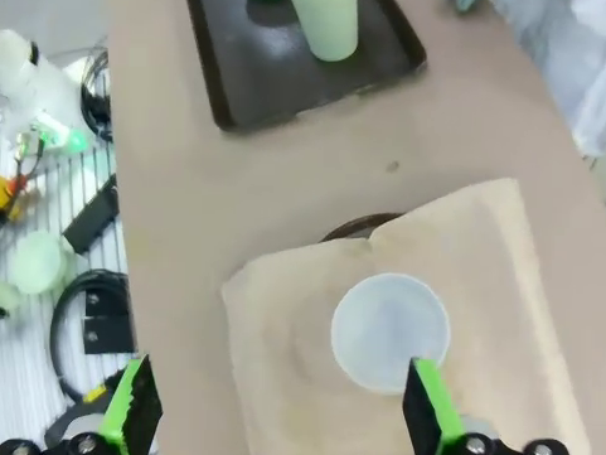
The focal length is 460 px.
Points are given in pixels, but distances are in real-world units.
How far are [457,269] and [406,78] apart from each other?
0.254 meters

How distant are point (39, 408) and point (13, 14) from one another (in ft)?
8.433

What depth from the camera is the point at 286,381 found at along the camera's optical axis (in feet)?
1.526

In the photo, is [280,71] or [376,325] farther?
[280,71]

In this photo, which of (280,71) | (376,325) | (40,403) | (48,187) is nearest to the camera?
(376,325)

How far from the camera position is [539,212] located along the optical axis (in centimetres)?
48.3

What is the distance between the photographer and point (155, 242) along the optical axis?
1.834ft

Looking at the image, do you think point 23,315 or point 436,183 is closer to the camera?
point 436,183

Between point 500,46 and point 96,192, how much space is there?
70.8cm

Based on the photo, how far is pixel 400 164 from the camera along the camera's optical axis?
1.739 ft

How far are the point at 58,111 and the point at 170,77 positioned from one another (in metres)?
0.293

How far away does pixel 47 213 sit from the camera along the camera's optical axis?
0.783 m

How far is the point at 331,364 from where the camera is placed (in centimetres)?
46.9

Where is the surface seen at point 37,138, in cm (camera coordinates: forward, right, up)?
(77.2, -51.2, 17.7)

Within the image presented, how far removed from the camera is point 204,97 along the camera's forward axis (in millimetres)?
612

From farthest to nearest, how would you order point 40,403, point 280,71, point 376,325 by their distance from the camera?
point 40,403 → point 280,71 → point 376,325

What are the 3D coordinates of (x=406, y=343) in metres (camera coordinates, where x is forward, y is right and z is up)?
(0.447, 0.106, -0.117)

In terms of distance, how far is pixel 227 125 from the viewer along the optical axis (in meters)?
0.568

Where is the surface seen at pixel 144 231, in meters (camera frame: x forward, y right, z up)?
(0.567, -0.205, -0.004)

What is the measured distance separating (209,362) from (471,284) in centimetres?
30.4

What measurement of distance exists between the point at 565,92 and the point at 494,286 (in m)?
0.372

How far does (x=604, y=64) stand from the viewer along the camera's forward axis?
1.709ft

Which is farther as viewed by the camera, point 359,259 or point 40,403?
point 40,403
